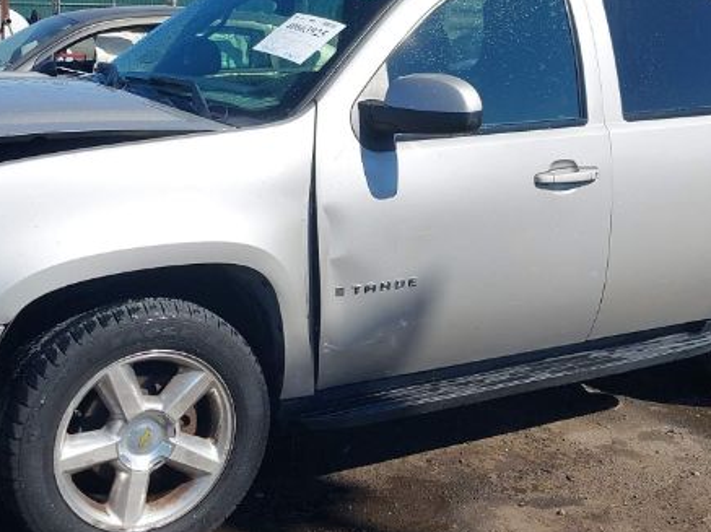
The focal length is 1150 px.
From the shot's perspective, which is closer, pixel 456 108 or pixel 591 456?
pixel 456 108

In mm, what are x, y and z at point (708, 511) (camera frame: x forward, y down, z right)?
(4090, 870, 1252)

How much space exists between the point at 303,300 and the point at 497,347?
2.87 ft

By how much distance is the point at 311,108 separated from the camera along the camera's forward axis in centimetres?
357

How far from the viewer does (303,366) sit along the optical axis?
3.67 m

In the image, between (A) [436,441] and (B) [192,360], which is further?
(A) [436,441]

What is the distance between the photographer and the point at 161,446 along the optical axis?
3465 mm

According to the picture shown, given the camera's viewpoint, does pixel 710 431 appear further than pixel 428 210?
Yes

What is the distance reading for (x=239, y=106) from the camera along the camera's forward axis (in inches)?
147

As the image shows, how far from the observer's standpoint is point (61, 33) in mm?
8393

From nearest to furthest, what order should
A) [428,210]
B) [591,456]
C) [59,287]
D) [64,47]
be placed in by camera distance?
1. [59,287]
2. [428,210]
3. [591,456]
4. [64,47]

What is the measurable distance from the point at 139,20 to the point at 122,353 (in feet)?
19.8

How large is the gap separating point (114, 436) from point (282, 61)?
136cm

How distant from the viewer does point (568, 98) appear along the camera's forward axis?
4111 mm

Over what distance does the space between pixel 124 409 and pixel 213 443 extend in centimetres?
33

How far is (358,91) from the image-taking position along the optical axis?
3.66 m

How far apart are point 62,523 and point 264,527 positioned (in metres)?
0.77

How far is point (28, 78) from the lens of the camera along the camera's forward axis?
4068 mm

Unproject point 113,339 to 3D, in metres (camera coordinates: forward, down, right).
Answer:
(3.24, 0.21, -0.68)

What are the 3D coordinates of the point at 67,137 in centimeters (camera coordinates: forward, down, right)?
(326, -37, -82)

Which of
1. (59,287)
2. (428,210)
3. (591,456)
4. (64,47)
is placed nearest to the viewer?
(59,287)

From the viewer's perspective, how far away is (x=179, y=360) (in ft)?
11.1

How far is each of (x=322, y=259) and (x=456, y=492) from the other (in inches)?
44.3
